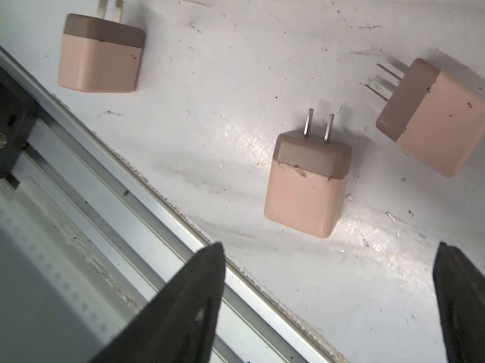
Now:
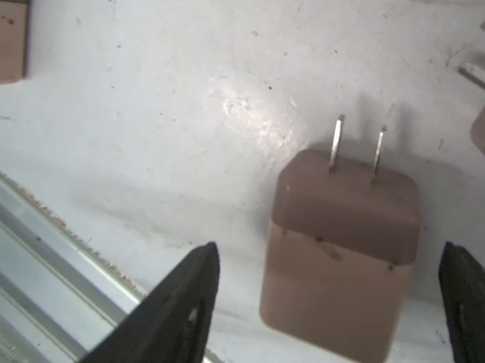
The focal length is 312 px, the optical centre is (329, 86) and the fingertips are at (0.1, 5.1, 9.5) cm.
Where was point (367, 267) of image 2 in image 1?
[318, 180]
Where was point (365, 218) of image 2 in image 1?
[318, 155]
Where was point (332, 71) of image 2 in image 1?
[310, 88]
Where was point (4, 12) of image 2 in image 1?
[132, 52]
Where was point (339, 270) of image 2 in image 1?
[305, 182]
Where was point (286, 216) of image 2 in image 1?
[279, 155]
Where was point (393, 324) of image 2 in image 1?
[333, 214]
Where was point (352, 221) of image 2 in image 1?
[311, 157]
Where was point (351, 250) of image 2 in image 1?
[311, 172]
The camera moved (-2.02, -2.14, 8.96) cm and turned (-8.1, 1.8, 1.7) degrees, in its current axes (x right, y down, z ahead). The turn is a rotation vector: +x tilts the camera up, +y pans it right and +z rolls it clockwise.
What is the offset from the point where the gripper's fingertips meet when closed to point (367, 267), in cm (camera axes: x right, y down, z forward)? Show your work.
In image 1: (318, 180)
Lens distortion: small
Corrected for the turn = (318, 180) rotated by (8.1, -1.8, -1.7) degrees = (311, 134)
Shift in y = 134 − 267 = -133 px
Pixels from centre = 134 − 86 = 48 px
Depth = (focal length × move down − pixels from centre × move ahead) ÷ shift = (312 × (-2.14) − 48 × 8.96) ÷ (-133) = (-667.68 − 430.08) ÷ (-133) = -1097.76 ÷ (-133) = 8.3 cm
Right of the camera ≈ 1.0 cm
Down from the camera ≈ 4.5 cm
From the fingertips = (right, down, depth) − fingertips = (1.0, 4.5, 8.3) − (0.1, 5.1, 9.5) = (0.9, -0.6, -1.2) cm
Between the fingers? maybe
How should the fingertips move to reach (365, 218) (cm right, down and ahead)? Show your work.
In image 1: (318, 155)
Lens distortion: small
Corrected for the turn = (318, 155) rotated by (8.1, -1.8, -1.7) degrees = (310, 110)
Shift in y = 110 − 218 = -108 px
Pixels from centre = 110 − 86 = 24 px
Depth = (focal length × move down − pixels from centre × move ahead) ÷ shift = (312 × (-2.14) − 24 × 8.96) ÷ (-108) = (-667.68 − 215.04) ÷ (-108) = -882.72 ÷ (-108) = 8.2 cm
Right of the camera ≈ 0.9 cm
Down from the camera ≈ 3.2 cm
From the fingertips = (right, down, depth) − fingertips = (0.9, 3.2, 8.2) − (0.1, 5.1, 9.5) = (0.8, -1.9, -1.3) cm
Between the fingers? no
